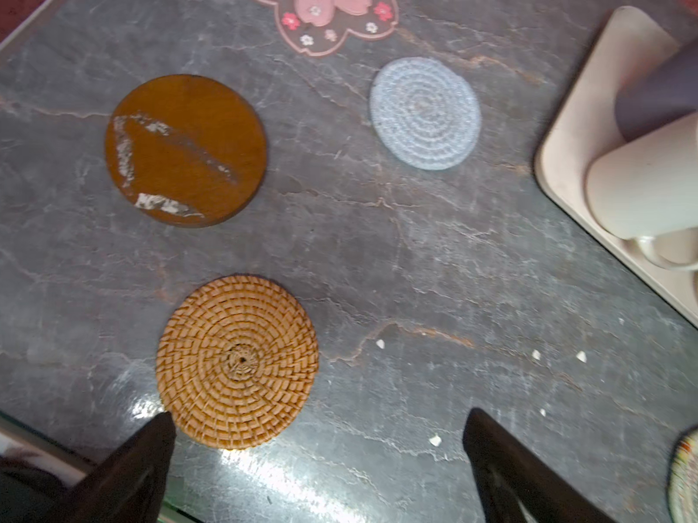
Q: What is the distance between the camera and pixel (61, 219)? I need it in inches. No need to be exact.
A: 7 inches.
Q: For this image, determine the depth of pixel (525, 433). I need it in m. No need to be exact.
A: 0.26 meters.
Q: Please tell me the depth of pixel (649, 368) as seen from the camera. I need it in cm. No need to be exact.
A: 30 centimeters.
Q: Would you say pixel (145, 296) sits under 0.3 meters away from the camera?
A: Yes.
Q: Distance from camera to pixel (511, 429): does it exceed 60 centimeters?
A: No.
